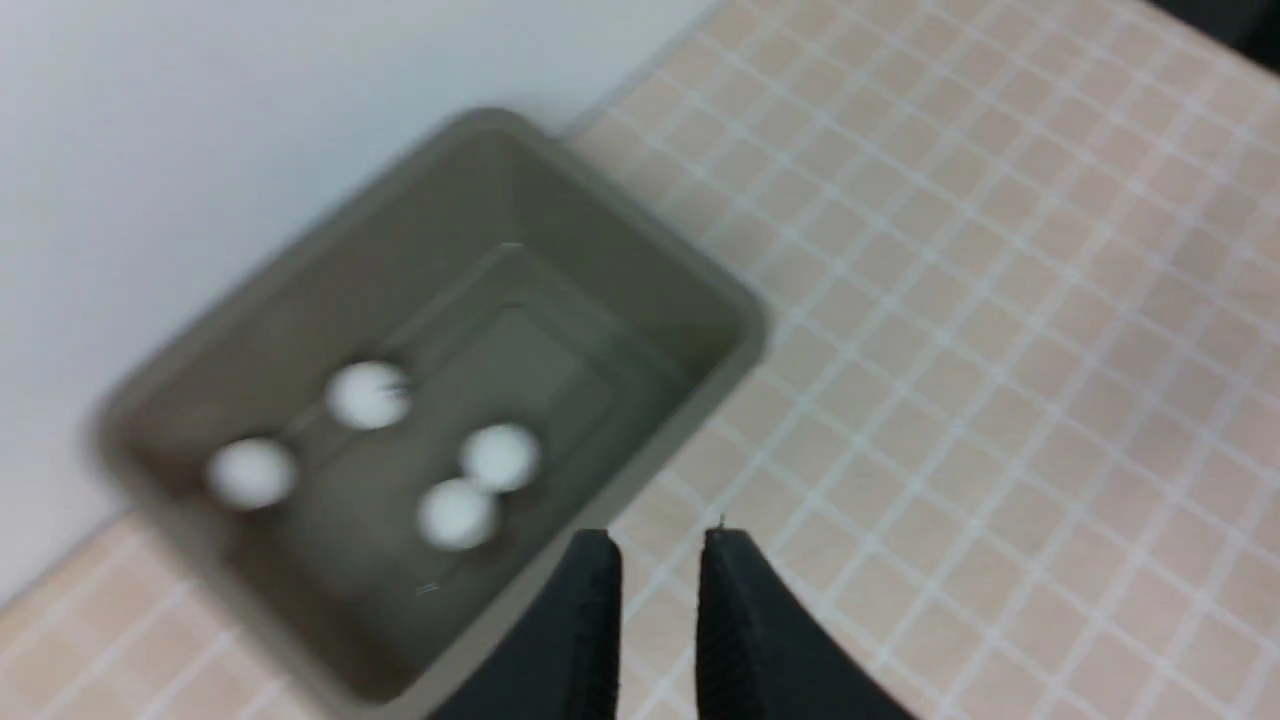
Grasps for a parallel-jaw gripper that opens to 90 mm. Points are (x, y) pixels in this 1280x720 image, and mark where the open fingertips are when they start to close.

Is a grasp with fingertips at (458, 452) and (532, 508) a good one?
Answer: Yes

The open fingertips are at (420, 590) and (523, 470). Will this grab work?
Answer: No

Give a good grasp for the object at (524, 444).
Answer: [[449, 467], [521, 518]]

